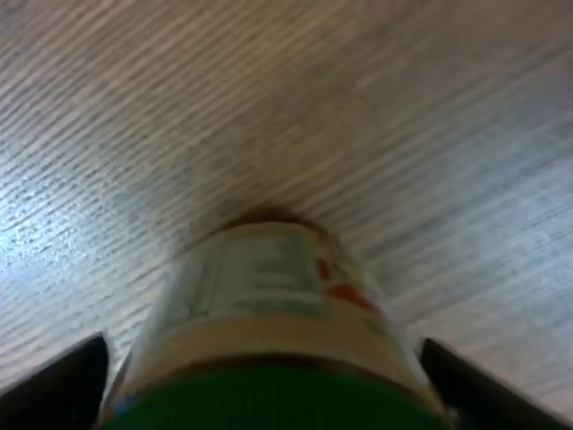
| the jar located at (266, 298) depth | 7.4cm |
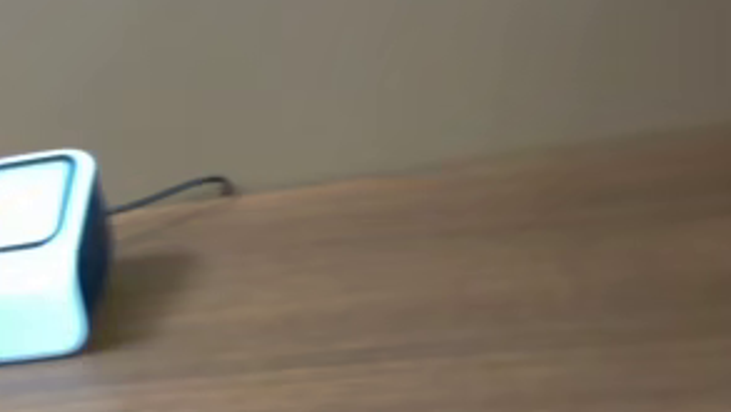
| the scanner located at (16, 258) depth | 44.5cm |
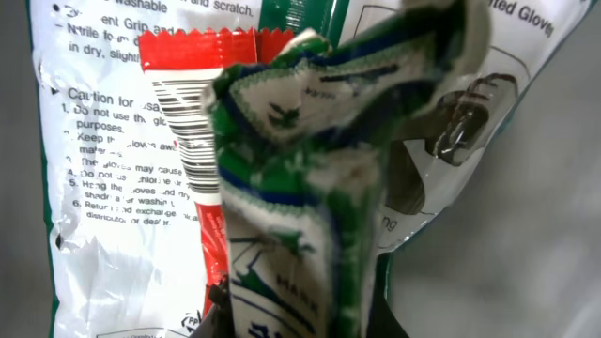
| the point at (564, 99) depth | 8.6cm |
